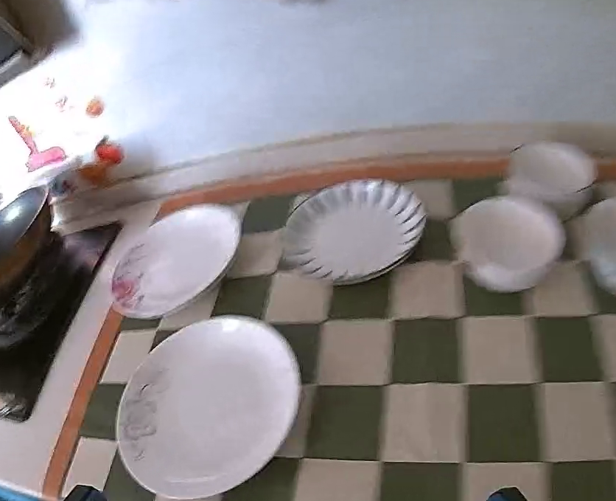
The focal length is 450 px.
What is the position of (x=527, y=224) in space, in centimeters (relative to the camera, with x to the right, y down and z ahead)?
(25.1, -4.1, 48.3)

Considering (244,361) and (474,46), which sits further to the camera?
(474,46)

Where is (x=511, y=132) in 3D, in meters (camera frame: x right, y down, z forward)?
(0.310, -0.198, 0.644)

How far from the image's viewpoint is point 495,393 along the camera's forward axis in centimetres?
39.9

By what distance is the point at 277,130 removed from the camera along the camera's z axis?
0.73 m

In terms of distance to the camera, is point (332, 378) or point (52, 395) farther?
point (52, 395)

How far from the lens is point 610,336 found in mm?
406

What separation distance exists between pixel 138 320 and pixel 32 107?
0.50 metres

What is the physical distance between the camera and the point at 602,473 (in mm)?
311

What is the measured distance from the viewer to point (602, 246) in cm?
43.2

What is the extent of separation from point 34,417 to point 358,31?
719 mm

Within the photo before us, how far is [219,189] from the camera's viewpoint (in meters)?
0.79

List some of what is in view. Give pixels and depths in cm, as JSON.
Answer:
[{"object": "bowls", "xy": [508, 240], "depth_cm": 49.7}, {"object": "striped plate", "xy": [355, 232], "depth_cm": 61.0}, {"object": "flowered plate", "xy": [177, 262], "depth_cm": 68.3}, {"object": "large plate", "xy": [210, 406], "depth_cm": 47.3}]

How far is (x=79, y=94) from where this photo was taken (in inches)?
28.09

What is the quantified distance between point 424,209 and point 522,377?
0.28m

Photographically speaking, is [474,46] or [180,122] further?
[180,122]

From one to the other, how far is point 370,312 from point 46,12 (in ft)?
2.29

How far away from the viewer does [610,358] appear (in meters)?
0.39
